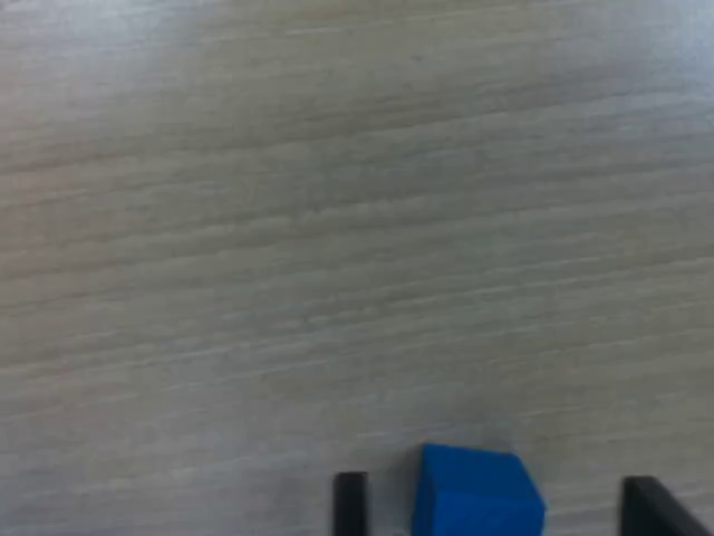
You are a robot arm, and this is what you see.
At what distance from the camera does the spot at (45,474) appear?
17.4 cm
How far is the spot at (595,337) from where the picture was taken?
17.5 cm
how far is it the spot at (534,515) to the spot at (595,337)
4.8 cm
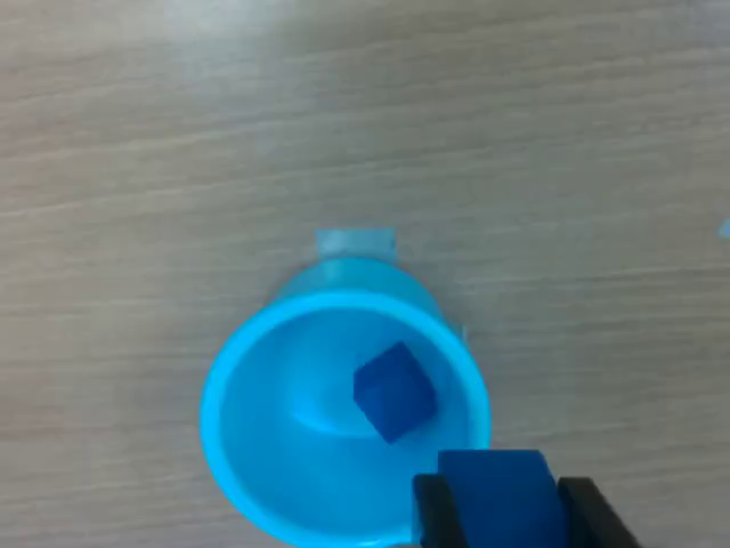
At what distance from the camera does the spot at (635,386) appear?
31.1 cm
How far is the spot at (707,117) from where the picture was taken?
27.6 cm
how far is it the spot at (584,140) to the spot at (463,393)
11.9 cm
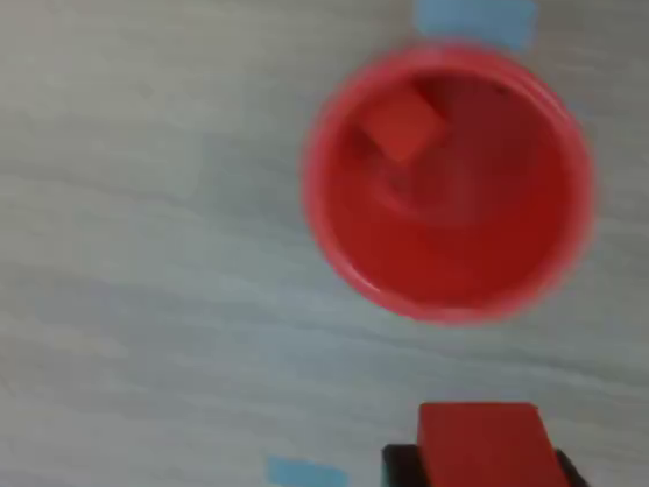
At what distance from the camera does the spot at (573,2) appear?
27.0 cm
How far is the spot at (353,159) from where the picture was taken?
29.0 cm
how far is it the spot at (573,2) to the spot at (353,159)
10.1 cm
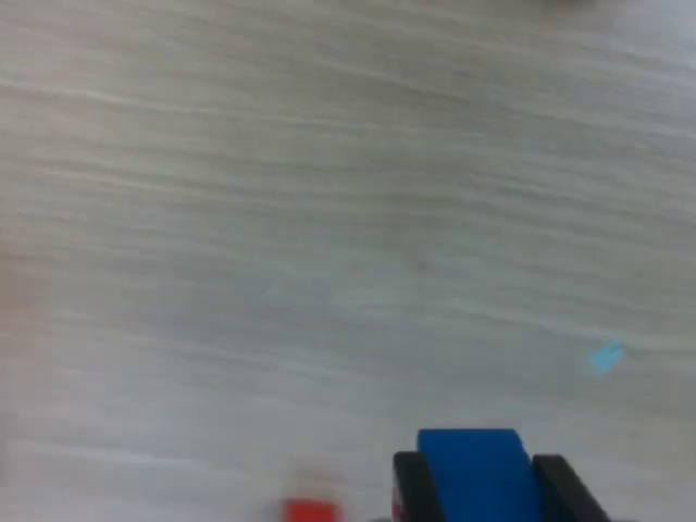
At what distance from the camera does the spot at (252,173) appear?
24.5 cm
How far is the spot at (38,446) from where the picture was taken?
29.8 cm
how far is it the spot at (694,406) to the spot at (400,260)
14.2 cm
